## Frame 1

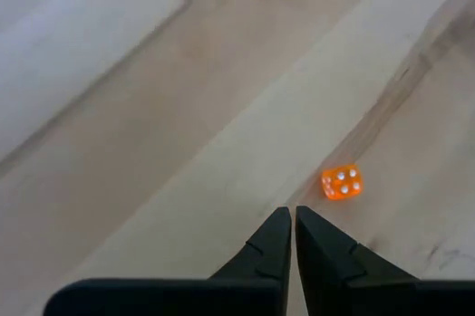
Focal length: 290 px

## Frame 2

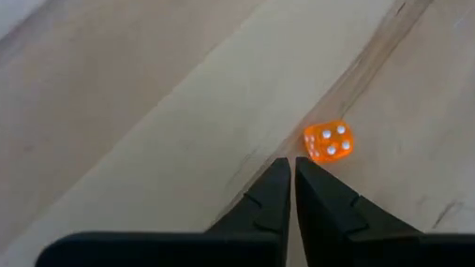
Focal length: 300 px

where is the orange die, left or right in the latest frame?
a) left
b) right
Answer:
b)
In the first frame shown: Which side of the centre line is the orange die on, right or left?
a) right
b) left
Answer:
a)
